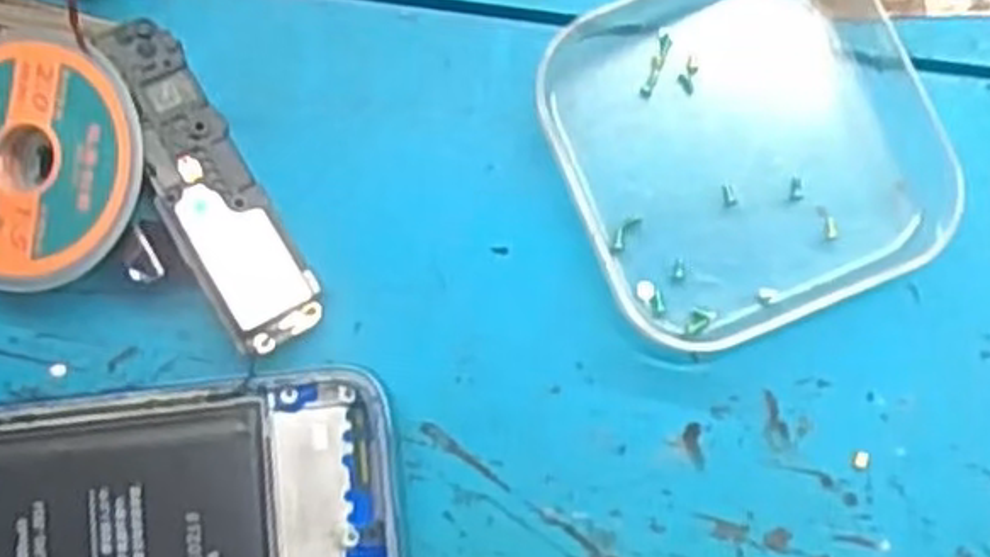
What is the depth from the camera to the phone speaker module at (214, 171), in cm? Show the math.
Edge pixels: (109, 26), (293, 340)
Physical size across the view ≈ 6.6 cm
Apparent size = sqrt((293 - 109)^2 + (340 - 26)^2) = 364 px
Focal length ≈ 1130 px
Distance = focal length * physical size / apparent size = 1130 * 6.6 / 364 = 20.5 cm
